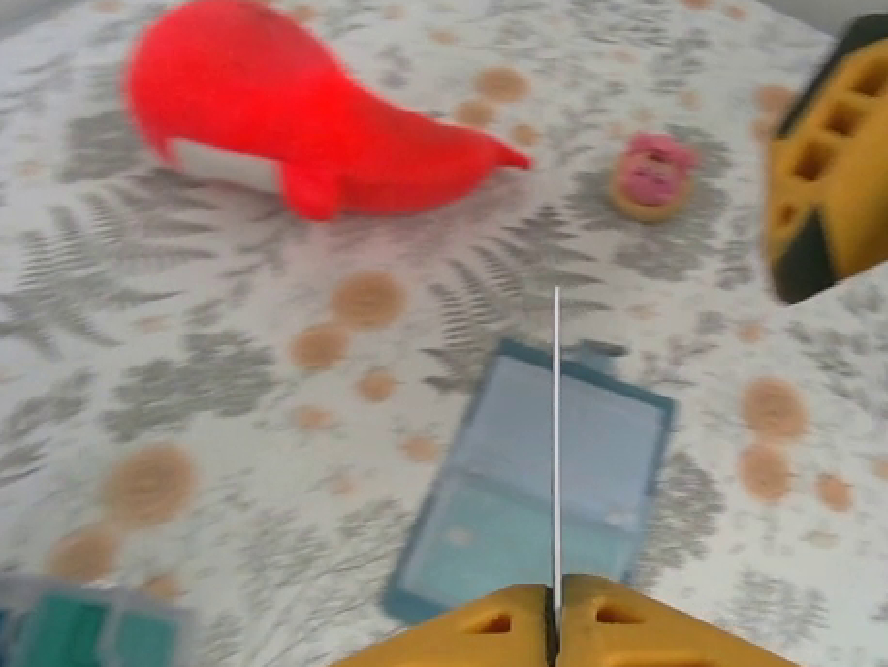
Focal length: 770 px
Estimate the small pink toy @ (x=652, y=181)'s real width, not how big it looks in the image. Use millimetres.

51mm

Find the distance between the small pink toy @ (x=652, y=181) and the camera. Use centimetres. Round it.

Approximately 48cm.

